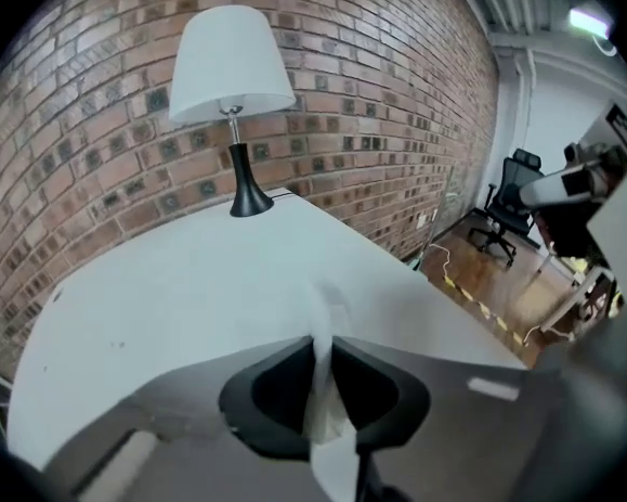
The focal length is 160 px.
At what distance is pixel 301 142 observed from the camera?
415 millimetres

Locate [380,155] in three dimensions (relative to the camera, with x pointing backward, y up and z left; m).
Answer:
(-0.574, 0.382, -0.265)

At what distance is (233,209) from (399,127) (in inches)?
27.81

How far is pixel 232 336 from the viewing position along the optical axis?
0.122 m

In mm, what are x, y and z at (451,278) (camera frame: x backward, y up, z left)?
(-1097, -217, -1127)

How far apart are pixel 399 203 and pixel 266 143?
27.90 inches

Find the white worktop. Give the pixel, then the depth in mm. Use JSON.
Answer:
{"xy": [180, 296], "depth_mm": 158}

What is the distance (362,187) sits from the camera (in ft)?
2.001

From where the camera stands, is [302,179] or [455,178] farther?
[455,178]

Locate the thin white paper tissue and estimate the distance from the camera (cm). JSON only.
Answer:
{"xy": [327, 310], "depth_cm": 14.0}

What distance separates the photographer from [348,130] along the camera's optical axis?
0.458 meters

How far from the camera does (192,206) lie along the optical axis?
0.357m

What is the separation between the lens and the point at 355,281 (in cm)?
16.8

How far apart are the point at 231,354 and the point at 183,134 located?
43.6 centimetres

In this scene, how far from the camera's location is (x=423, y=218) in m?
1.043

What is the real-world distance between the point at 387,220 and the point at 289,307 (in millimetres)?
811

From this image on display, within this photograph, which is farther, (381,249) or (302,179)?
(302,179)

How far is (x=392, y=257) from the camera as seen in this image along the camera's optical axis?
0.194 metres

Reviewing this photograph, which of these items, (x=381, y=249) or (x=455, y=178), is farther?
(x=455, y=178)
